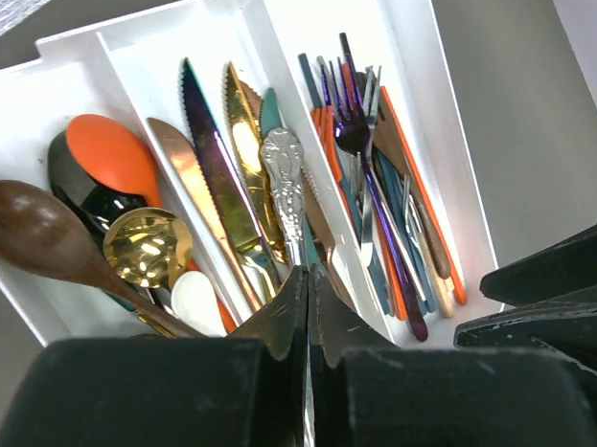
Input: Distance of pixel (x=467, y=438) from the lens? Roughly is fine.
Output: 28 millimetres
Input: Tell me how far into the scene pixel (x=350, y=330) sits, measured from the camera.
A: 83 millimetres
B: 50 millimetres
C: 30 millimetres
D: 18 millimetres
Output: A
Input: In three-dimensional space, how far apart are pixel (x=114, y=21) and pixel (x=368, y=299)?
A: 219 millimetres
B: 362 millimetres
Output: A
Input: is pixel (x=368, y=299) behind pixel (x=46, y=100) depth-wise
A: No
B: Yes
Output: B
Input: Need the closer of pixel (x=114, y=21) and pixel (x=99, y=358) to the camera.
A: pixel (x=99, y=358)
B: pixel (x=114, y=21)
Output: A
